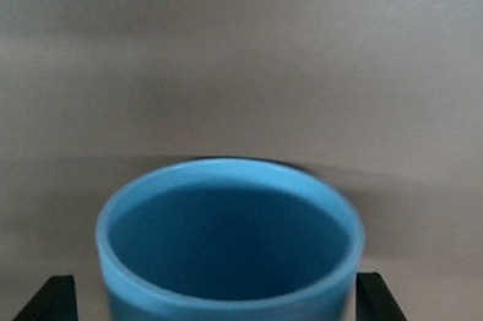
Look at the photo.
Query: How far are the gripper fingertips from the light-blue cup at 229,255? A rough figure will do.
Result: 2 centimetres.
